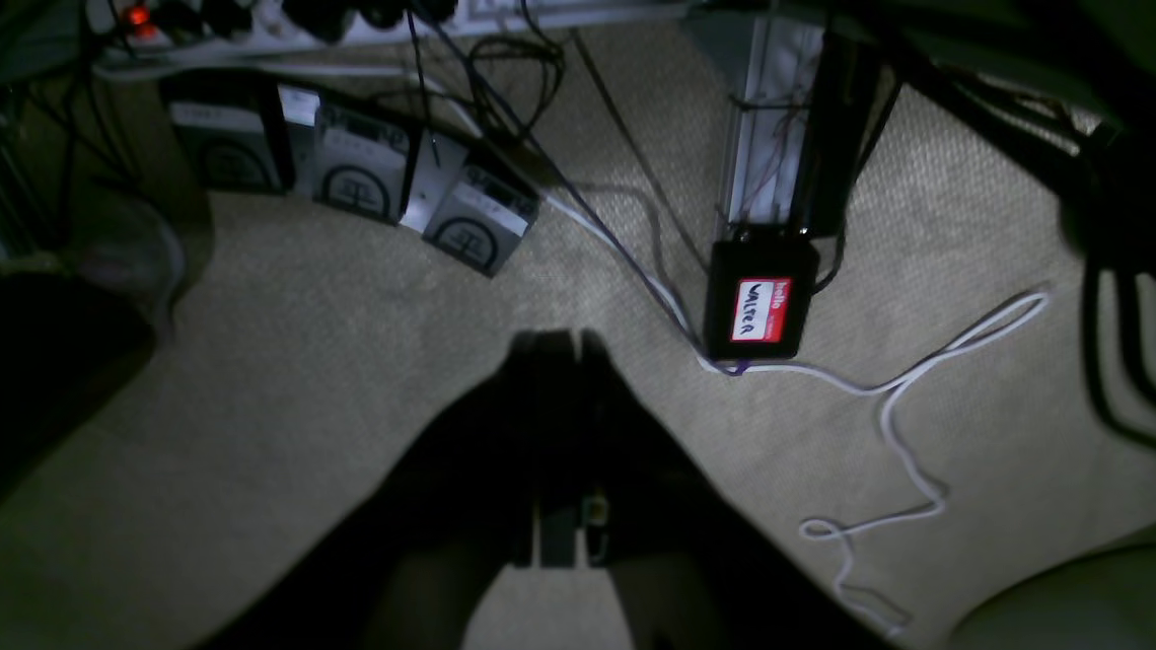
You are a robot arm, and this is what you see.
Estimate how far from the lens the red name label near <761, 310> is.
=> Relative to the camera, the red name label near <761, 310> sits at a depth of 0.586 m.
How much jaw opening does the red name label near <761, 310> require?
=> Width-wise, the red name label near <761, 310> comes in at 0.057 m.
